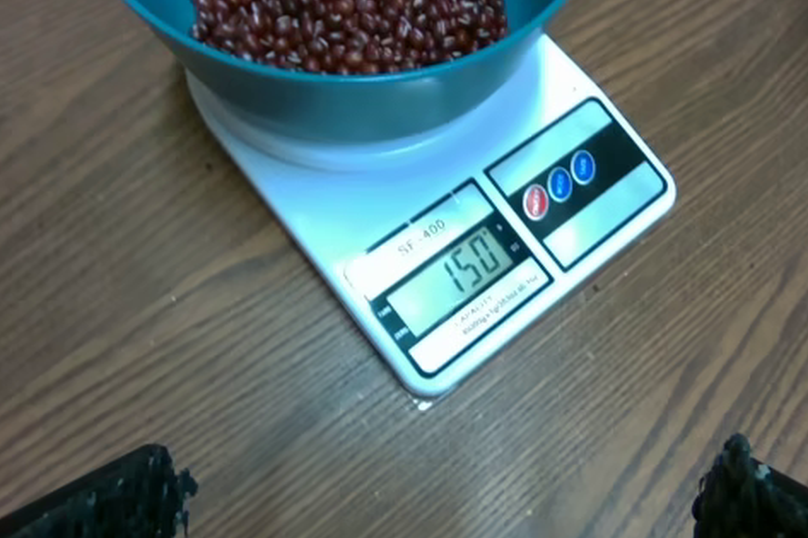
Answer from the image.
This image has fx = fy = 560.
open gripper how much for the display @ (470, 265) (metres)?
About 0.021 metres
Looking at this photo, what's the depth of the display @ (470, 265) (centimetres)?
About 22.6 centimetres
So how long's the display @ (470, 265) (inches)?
About 2.0 inches
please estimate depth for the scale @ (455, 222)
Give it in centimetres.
About 22.9 centimetres
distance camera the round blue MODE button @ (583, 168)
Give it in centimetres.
About 24.5 centimetres
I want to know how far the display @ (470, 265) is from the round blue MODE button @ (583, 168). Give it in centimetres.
About 6.9 centimetres
